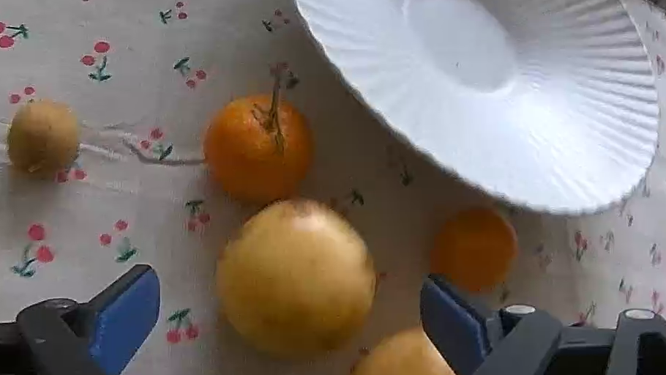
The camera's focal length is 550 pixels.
Input: The yellow fruit at (295, 275) stays put; to reach it, must the white ribbed plate at (465, 17) move farther from the camera or closer to it? Return JSON.
Output: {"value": "closer"}
Input: From what you can see, is the yellow fruit at (295, 275) too wide to fit between fingers opened to 0.02 m? Return JSON.
Output: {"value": true}
Input: left or right: which way does the yellow fruit at (295, 275) go to reach the white ribbed plate at (465, 17)? Return JSON.
Output: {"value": "right"}
Input: Looking at the picture, is the yellow fruit at (295, 275) down or up from the white ribbed plate at (465, 17)? Just say which. Return JSON.
Output: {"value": "down"}
